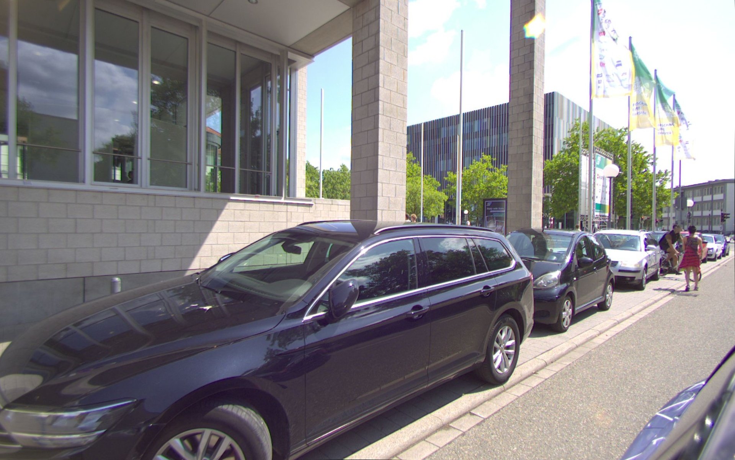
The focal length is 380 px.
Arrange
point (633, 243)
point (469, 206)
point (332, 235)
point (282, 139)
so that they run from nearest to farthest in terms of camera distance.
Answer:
point (332, 235) < point (282, 139) < point (633, 243) < point (469, 206)

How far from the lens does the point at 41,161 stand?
20.9ft

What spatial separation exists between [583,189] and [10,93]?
70.7 feet

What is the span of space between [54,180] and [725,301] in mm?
13452

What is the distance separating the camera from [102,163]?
6536 mm

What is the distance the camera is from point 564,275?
5.61 meters

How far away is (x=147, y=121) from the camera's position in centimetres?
634

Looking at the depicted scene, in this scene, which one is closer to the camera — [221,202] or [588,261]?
[588,261]

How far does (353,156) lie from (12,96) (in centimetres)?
478

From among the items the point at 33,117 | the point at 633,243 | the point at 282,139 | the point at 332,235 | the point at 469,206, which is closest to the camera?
the point at 332,235

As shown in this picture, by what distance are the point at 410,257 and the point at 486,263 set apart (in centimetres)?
106

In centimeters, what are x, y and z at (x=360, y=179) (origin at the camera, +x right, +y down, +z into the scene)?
(-3, -70, 602)

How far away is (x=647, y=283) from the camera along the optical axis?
9.65 meters

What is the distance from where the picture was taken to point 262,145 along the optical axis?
853 centimetres

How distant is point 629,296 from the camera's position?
846cm

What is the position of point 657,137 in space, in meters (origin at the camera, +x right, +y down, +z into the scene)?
(16.05, -4.59, 20.67)

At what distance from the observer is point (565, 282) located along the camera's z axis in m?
5.43

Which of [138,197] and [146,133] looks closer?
[138,197]

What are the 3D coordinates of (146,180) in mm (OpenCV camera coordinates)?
(-4022, -800, 7072)

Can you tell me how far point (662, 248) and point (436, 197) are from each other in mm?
25971

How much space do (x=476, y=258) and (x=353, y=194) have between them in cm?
306

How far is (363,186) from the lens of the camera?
19.6 feet

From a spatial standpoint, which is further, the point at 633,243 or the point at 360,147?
the point at 633,243
